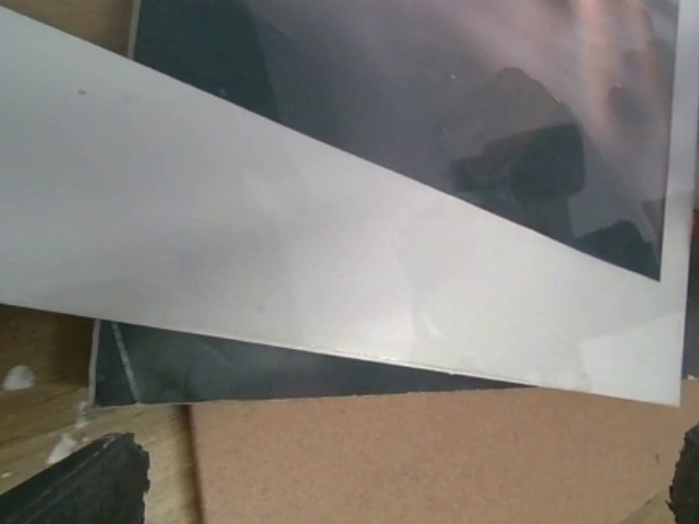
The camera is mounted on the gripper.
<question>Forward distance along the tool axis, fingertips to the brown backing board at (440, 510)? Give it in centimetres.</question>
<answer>It's 5.4 cm.</answer>
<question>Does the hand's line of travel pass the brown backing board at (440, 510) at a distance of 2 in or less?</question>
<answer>no</answer>
